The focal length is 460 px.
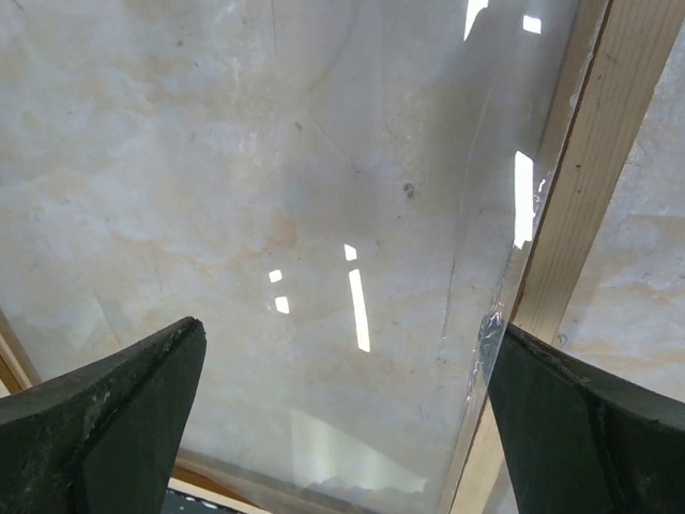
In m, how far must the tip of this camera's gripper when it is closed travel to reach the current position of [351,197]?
0.05

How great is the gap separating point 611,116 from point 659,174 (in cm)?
2.4

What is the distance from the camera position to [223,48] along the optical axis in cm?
15.4

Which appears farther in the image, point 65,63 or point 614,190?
point 65,63

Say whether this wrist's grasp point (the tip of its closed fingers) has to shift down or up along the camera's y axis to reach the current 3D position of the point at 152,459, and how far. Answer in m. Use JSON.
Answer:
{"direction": "down", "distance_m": 0.027}

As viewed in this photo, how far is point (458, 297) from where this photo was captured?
0.593ft

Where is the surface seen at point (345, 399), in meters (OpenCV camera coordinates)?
(0.002, 0.075, 0.242)

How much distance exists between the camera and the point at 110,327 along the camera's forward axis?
27.3 cm

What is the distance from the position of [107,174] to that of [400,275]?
13.4 centimetres

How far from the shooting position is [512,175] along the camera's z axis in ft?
0.48

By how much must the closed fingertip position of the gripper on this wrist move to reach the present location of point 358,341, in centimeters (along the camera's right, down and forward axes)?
(0.8, 1.7, 6.5)

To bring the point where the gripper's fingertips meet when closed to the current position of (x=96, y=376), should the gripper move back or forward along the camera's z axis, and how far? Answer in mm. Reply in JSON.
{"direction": "back", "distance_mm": 56}

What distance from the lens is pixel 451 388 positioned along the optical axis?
0.696ft

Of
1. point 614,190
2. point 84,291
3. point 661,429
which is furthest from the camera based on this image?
point 84,291

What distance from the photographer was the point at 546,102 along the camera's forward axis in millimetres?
132

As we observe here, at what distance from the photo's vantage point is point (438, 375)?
0.21 meters

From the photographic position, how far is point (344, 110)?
0.500 feet

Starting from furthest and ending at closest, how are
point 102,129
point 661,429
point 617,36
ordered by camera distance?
point 102,129 > point 617,36 > point 661,429

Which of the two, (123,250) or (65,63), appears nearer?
(65,63)

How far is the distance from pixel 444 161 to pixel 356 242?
48 mm

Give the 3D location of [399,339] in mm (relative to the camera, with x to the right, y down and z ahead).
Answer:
(25, 37, 204)

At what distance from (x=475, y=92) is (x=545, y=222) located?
49 millimetres

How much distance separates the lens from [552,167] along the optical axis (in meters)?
0.14

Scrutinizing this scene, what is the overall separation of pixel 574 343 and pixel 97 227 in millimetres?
218

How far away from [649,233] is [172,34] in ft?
0.55

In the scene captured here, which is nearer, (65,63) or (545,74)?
(545,74)

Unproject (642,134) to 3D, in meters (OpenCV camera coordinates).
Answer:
(0.085, -0.035, 0.128)
